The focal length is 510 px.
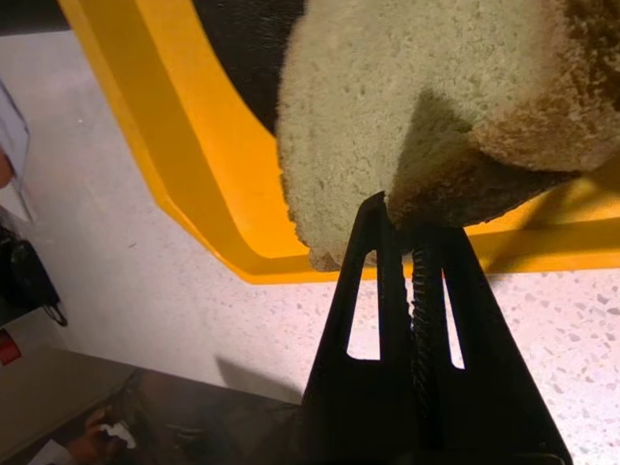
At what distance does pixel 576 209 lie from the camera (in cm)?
15.6

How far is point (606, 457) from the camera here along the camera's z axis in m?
0.18

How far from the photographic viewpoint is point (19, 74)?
54.4 centimetres

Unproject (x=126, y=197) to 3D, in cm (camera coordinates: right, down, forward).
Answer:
(-15.9, -3.1, 46.6)

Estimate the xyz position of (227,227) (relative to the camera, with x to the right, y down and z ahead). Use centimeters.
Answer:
(-5.1, -0.3, 32.7)

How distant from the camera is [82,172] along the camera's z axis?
1.714 feet

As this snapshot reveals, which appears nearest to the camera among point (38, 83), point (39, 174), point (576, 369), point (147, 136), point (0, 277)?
point (576, 369)

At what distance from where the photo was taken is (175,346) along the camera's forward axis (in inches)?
20.63

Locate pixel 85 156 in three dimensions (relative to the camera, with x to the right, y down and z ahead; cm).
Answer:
(-20.9, -7.1, 50.2)

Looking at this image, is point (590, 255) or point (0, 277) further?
point (0, 277)

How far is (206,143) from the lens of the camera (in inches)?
12.61

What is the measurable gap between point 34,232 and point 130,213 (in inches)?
16.02

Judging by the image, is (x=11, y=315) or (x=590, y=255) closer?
(x=590, y=255)

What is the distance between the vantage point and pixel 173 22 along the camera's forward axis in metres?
0.29

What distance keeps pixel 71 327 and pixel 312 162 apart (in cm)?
83.2

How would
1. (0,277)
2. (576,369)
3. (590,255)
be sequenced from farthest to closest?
(0,277)
(576,369)
(590,255)

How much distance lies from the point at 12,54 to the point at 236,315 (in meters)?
0.37

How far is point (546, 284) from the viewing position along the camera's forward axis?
17.6 centimetres

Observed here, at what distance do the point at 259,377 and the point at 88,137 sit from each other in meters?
0.26

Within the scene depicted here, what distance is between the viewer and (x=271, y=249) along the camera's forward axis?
0.31 m

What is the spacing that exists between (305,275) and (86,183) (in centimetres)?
34.8

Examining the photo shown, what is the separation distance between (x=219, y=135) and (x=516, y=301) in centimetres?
19.4
